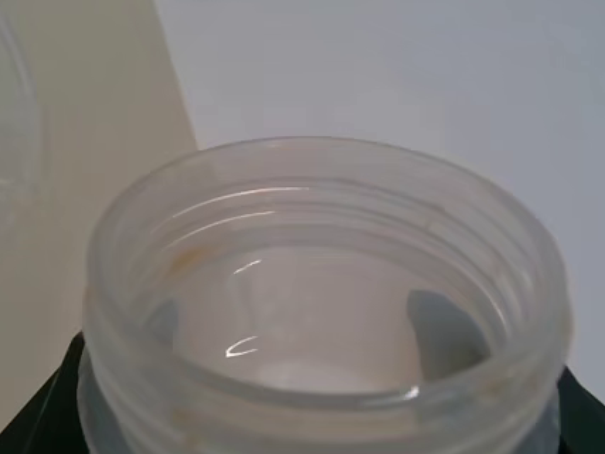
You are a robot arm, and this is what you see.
Operator: The spot at (23, 453) to the spot at (85, 395), how far in centimeters? Round it. Tell me briefly.
Robot: Close to 1 cm.
Operator: Estimate the camera's range to the spot at (575, 403). Answer in centimeters. Round it. Tell me briefly.
Robot: About 7 cm.
Operator: The spot at (85, 395) is how far from the camera in centimeters? Round it. Tell me briefly.
Robot: Approximately 7 cm.
Operator: I'm wondering how far the spot at (63, 395) is from the spot at (575, 403). Answer in centimeters. Round it. Tell me briefly.
Robot: Close to 6 cm.
Operator: i need the depth for the spot at (23, 453)
Answer in centimeters. Round it. Answer in a sentence.
Robot: It's about 6 cm away.
Operator: How far does the camera sit from the spot at (61, 417) in centimeters? Round it. Answer in a sentence.
Robot: The spot at (61, 417) sits about 6 cm away.
